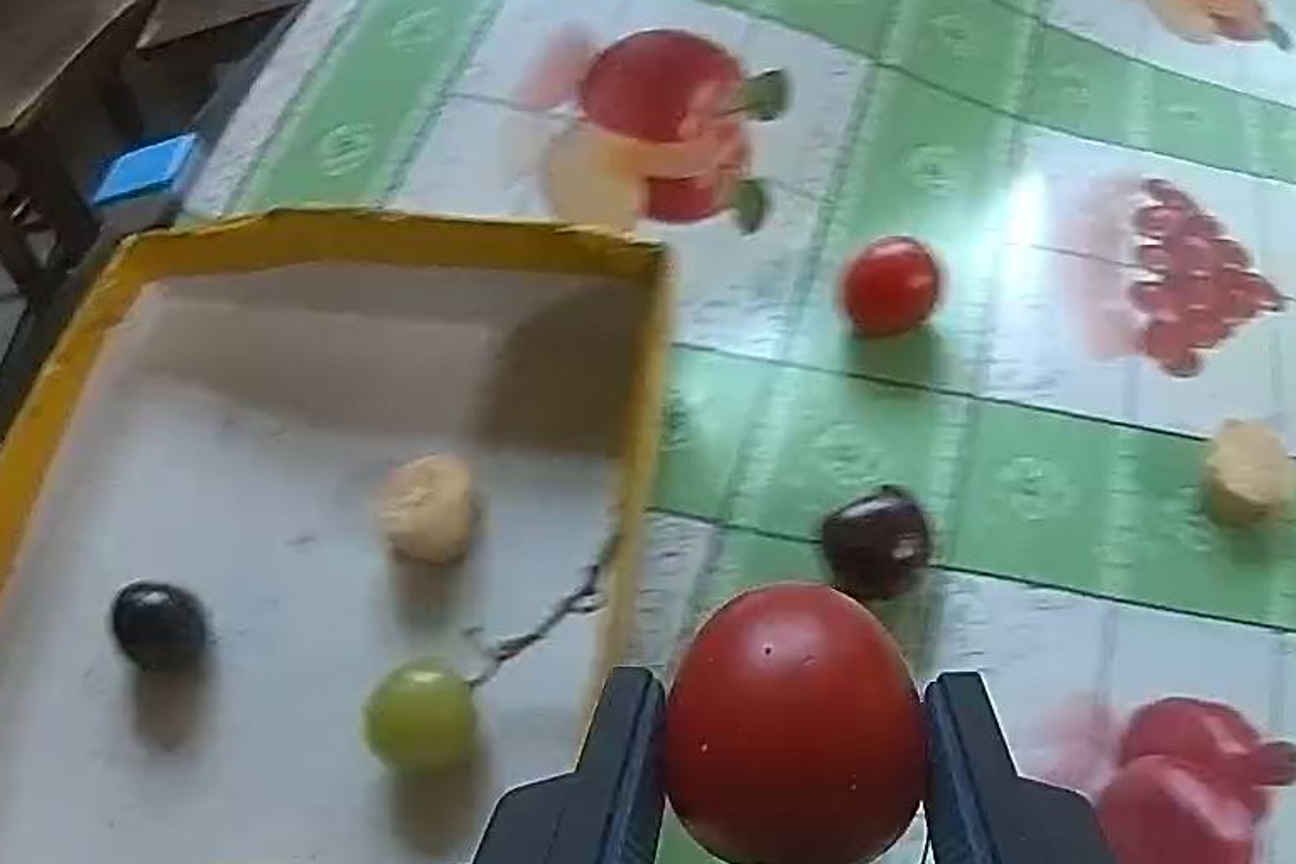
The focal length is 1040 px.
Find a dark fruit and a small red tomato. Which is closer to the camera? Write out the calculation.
Dark fruit: pixel (881, 539), depth ≈ 25.6 cm
Small red tomato: pixel (890, 287), depth ≈ 30.1 cm
Compare the depths: 25.6 < 30.1
Closer: dark fruit
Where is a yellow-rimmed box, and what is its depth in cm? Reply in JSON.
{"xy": [233, 387], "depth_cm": 28.7}
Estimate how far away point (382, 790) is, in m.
0.231
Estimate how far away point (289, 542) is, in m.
0.264
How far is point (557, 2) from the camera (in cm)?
35.4
